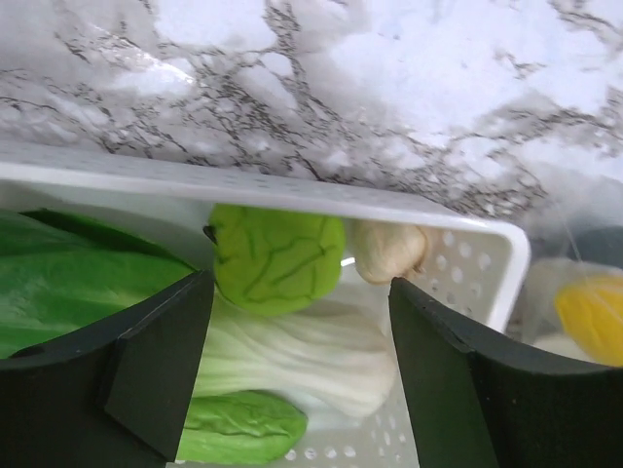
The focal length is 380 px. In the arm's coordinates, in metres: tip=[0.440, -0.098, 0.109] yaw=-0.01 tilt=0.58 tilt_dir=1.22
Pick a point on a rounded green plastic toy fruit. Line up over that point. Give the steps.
Rounded green plastic toy fruit: at (277, 258)
Going straight down, the gripper lands at: (288, 262)
Offset right in the picture ≈ -0.005 m
Offset up in the picture ≈ 0.003 m
Picture right, in the arm's axes = (cos(yaw), sin(yaw)) = (cos(-0.01), sin(-0.01)) = (1.000, -0.010)
Picture up, in the arm's axes = (-sin(yaw), cos(yaw)) = (0.010, 1.000)
Move = offset right · picture right + offset up · picture up = -0.005 · (1.000, -0.010) + 0.003 · (0.010, 1.000) = (-0.005, 0.003) m
Goal = tip + move = (0.440, -0.098) + (-0.005, 0.003) = (0.435, -0.095) m
Length of the move = √((-0.005)² + 0.003²) = 0.006 m
Lined up already (within 0.02 m)? 0.006 < 0.02, so yes
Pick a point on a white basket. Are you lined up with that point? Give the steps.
White basket: at (496, 262)
Going straight down, the gripper lands at: (288, 262)
Offset right in the picture ≈ 0.093 m
Offset up in the picture ≈ 0.000 m
Picture right, in the arm's axes = (cos(yaw), sin(yaw)) = (cos(-0.01), sin(-0.01)) = (1.000, -0.010)
Picture up, in the arm's axes = (-sin(yaw), cos(yaw)) = (0.010, 1.000)
Move = offset right · picture right + offset up · picture up = 0.093 · (1.000, -0.010) + 0.000 · (0.010, 1.000) = (0.093, -0.001) m
Goal = tip + move = (0.440, -0.098) + (0.093, -0.001) = (0.533, -0.099) m
Length of the move = √(0.093² + (-0.001)²) = 0.093 m
Lined up (within 0.02 m)? 0.093 ≥ 0.02, so no
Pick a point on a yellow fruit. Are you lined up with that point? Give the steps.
Yellow fruit: at (589, 304)
Going straight down, the gripper lands at: (288, 262)
Offset right in the picture ≈ 0.158 m
Offset up in the picture ≈ -0.032 m
Picture right, in the arm's axes = (cos(yaw), sin(yaw)) = (cos(-0.01), sin(-0.01)) = (1.000, -0.010)
Picture up, in the arm's axes = (-sin(yaw), cos(yaw)) = (0.010, 1.000)
Move = offset right · picture right + offset up · picture up = 0.158 · (1.000, -0.010) + (-0.032) · (0.010, 1.000) = (0.158, -0.034) m
Goal = tip + move = (0.440, -0.098) + (0.158, -0.034) = (0.598, -0.132) m
Length of the move = √(0.158² + (-0.034)²) = 0.162 m
Lined up (within 0.02 m)? 0.162 ≥ 0.02, so no
